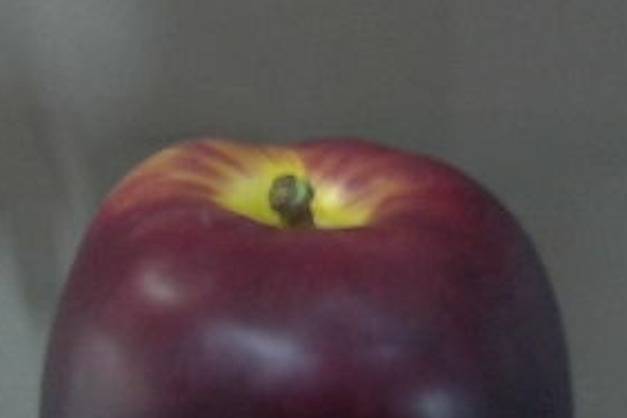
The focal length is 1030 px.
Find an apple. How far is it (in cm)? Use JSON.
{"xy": [307, 414], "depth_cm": 12.7}
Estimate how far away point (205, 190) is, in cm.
14.7
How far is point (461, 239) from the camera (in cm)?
14.3
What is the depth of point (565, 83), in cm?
17.6
